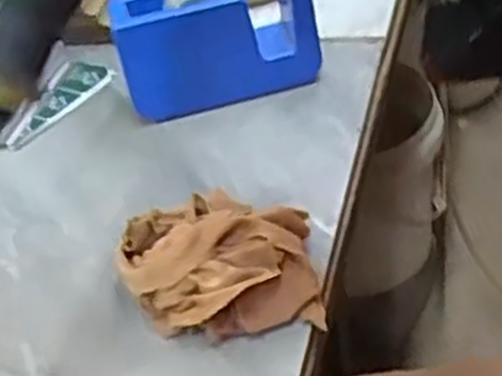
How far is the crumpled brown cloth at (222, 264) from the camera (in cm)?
44.8
